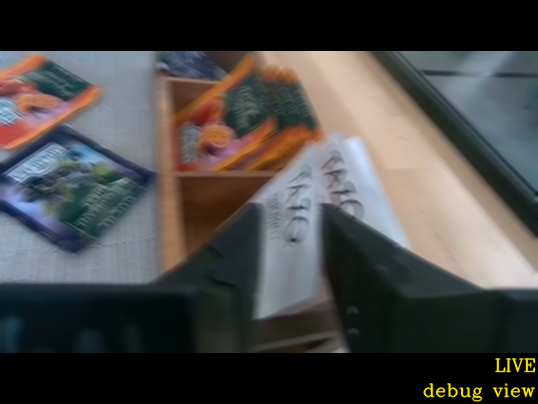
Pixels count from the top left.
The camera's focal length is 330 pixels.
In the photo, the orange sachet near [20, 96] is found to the left of the gripper.
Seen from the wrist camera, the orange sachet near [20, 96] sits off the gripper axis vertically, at 2.5 cm up.
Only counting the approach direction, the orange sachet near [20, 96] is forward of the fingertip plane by 12.8 cm.
